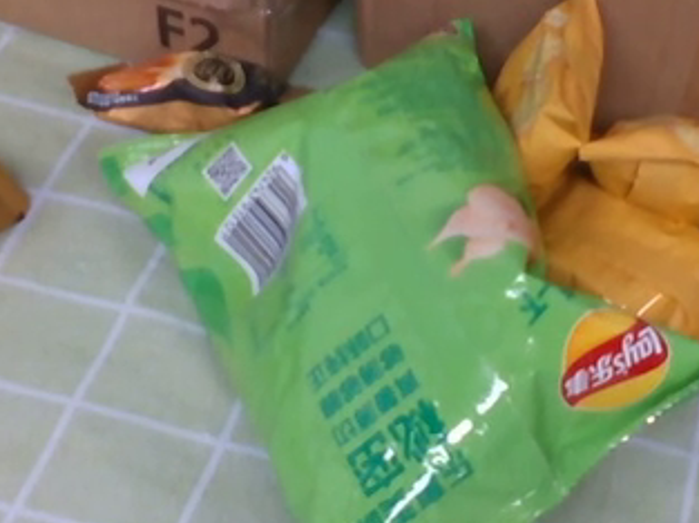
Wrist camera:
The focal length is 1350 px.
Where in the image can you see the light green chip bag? (405, 320)
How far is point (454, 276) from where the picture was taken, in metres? 0.373
